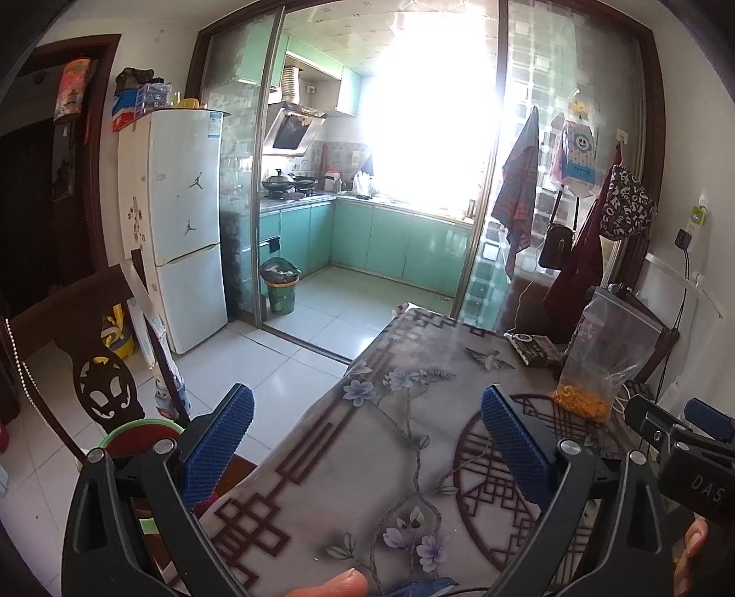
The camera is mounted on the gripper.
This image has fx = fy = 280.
Determine whether the surface at (321,240) or the surface at (163,243) is closer to the camera. Use a full sentence.
Comparing the surface at (321,240) and the surface at (163,243), the smaller distance from the camera belongs to the surface at (163,243).

Can you tell how far the surface at (591,283) is from the camera? Use a full sentence.
The estimated depth of the surface at (591,283) from the camera is 0.814 meters.

How far off is the surface at (578,269) from whoever took this picture? Use a full sentence.
In this image, the depth of the surface at (578,269) is roughly 0.844 meters.

camera to the surface at (430,74) distance pls
Use a full sentence.
The distance between the lens and the surface at (430,74) is 2.216 meters.

From the camera, how far is the surface at (188,216)? Use a full sentence.
From the lens, the surface at (188,216) is about 1.275 meters away.

